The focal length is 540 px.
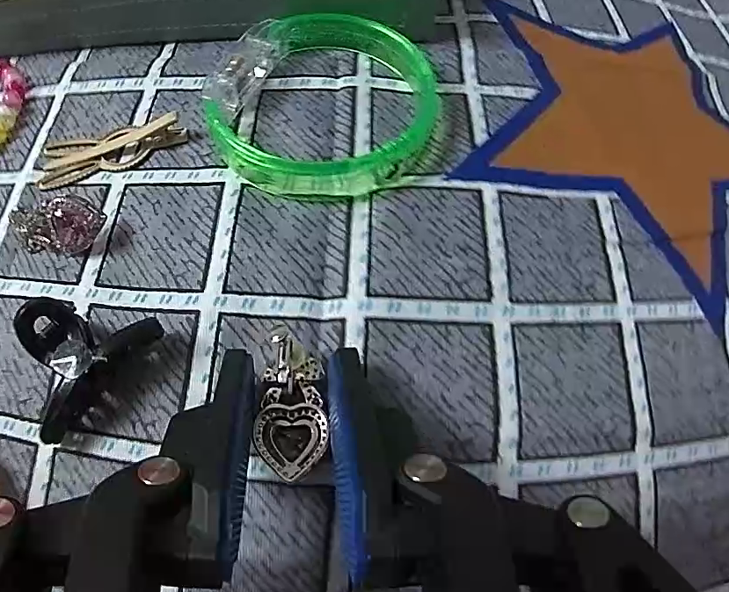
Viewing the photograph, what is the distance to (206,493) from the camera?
72 mm

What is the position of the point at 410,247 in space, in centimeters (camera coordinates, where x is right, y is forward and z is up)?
(1.3, 15.0, 1.3)

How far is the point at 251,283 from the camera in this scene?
144mm

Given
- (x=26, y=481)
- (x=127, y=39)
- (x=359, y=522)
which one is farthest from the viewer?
(x=127, y=39)

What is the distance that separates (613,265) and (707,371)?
44mm

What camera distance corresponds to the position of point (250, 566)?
112 millimetres

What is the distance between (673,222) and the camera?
0.518 ft

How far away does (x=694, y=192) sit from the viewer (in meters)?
0.16

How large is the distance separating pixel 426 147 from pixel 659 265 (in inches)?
3.30

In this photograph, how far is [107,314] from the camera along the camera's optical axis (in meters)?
0.14

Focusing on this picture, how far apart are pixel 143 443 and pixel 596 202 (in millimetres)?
149

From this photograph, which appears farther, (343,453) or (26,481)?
(26,481)

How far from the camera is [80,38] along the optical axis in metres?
0.18

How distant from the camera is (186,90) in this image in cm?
17.5

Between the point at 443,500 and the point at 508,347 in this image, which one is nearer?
the point at 443,500

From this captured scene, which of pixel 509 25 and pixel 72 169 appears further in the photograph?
pixel 509 25

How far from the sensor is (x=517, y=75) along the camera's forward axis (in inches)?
7.21

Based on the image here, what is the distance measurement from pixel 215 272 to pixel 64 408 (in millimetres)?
55

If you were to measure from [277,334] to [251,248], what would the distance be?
0.088 feet

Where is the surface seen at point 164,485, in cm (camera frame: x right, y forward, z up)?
(-2.8, 7.1, -2.8)

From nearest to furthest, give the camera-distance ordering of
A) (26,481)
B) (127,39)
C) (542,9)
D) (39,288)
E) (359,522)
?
(359,522) < (26,481) < (39,288) < (127,39) < (542,9)

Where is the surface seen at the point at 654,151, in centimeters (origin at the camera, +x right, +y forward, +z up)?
(10.7, 17.1, 4.8)

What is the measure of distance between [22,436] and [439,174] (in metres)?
0.14
